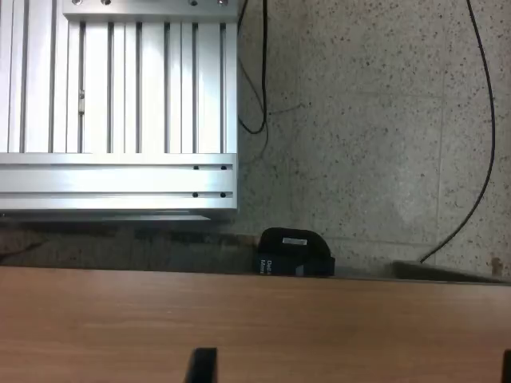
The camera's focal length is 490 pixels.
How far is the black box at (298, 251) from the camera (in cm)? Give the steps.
Actual size ≈ 13.2 cm
Endpoints: (257, 250), (331, 253)
Size in the image = √((331 − 257)² + (253 − 250)²) = 74 px
Distance from the camera = focal length × actual size ÷ size in the image = 490 × 13.2 ÷ 74 = 87.4 cm
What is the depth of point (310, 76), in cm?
131.6
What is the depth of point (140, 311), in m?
0.56
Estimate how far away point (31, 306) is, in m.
0.56
